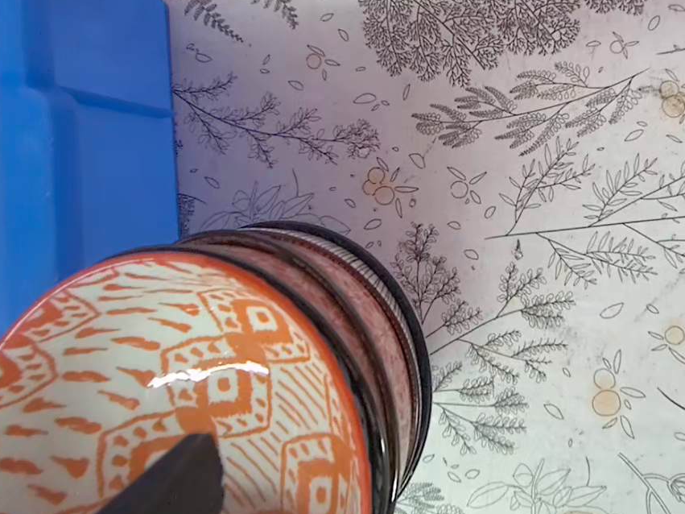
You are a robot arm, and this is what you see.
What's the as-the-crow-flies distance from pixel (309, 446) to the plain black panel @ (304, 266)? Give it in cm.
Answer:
I can't tell, because I don't see any plain black panel.
Point to the bare floral-printed table cover, then give the depth in cm.
Answer:
(639, 122), 22.1 cm
Where in the image can you see the orange-red patterned ceramic bowl?
Answer:
(70, 406)
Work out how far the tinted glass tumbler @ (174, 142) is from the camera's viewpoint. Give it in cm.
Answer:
No tinted glass tumbler in view, so I can't say.
Camera-to-pixel (363, 114) range? Give it in cm.
Answer:
26.7 cm
